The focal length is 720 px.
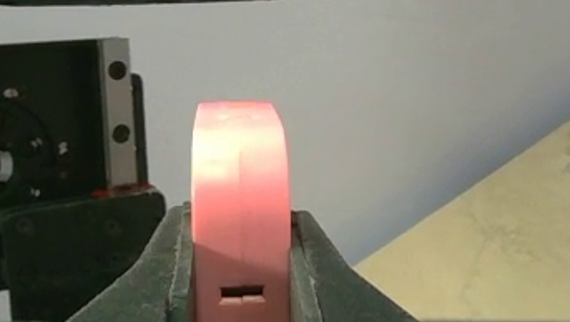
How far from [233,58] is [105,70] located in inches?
17.37

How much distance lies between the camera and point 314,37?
2.178 ft

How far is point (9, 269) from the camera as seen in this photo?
0.208m

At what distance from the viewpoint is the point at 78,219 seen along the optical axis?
0.710ft

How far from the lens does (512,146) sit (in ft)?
2.539

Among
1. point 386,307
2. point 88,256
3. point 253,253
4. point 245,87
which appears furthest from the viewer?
point 245,87

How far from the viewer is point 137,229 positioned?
22.6cm

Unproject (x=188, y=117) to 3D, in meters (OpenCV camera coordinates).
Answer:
(-0.091, -0.042, 0.671)

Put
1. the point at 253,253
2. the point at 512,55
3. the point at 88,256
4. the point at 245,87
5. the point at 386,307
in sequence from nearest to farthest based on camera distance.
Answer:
the point at 386,307 → the point at 253,253 → the point at 88,256 → the point at 245,87 → the point at 512,55

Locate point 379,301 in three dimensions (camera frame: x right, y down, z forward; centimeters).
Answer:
(1.1, 1.7, 8.9)

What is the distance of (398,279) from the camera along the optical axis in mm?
713

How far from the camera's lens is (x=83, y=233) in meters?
0.218

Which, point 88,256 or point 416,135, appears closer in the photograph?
point 88,256

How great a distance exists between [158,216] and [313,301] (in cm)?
14.5

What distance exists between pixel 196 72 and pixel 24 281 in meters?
0.456

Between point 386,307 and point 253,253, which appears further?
point 253,253

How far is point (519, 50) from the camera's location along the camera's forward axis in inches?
28.46

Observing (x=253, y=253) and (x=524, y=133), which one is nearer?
(x=253, y=253)

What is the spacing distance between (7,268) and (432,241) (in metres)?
0.565

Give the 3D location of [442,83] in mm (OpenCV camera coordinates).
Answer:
(156, -78, 719)

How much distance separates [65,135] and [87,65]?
23 mm

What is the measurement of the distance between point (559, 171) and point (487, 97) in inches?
3.99

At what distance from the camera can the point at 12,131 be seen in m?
0.213
